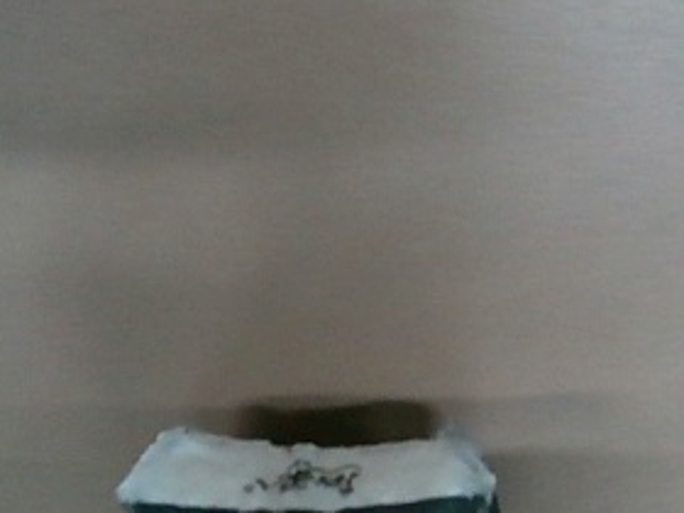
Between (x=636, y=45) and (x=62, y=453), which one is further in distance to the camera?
(x=62, y=453)

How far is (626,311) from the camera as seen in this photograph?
0.500 feet

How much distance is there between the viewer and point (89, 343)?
0.159m

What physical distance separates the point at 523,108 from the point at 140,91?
60 mm

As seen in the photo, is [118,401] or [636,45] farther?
[118,401]

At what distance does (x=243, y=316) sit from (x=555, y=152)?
57mm

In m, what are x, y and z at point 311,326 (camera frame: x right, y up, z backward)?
(-0.005, -0.011, -0.156)

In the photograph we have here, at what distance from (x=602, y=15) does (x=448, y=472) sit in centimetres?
7.1

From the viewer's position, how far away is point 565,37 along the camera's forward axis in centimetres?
14.1

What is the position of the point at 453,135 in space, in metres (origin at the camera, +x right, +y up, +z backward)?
(0.017, 0.019, -0.146)

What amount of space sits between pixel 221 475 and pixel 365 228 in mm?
45

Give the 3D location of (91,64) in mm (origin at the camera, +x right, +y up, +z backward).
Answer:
(-39, 30, -146)

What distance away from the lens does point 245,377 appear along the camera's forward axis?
0.522ft

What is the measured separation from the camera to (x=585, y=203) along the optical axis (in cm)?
14.8

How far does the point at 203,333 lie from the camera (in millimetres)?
157

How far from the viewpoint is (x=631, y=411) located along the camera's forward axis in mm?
157

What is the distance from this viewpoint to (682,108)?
14.3 cm

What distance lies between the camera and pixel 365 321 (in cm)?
15.5

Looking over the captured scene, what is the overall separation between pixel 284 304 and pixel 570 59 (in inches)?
2.35

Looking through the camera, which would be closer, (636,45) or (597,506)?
(636,45)

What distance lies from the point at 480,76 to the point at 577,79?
0.59 inches
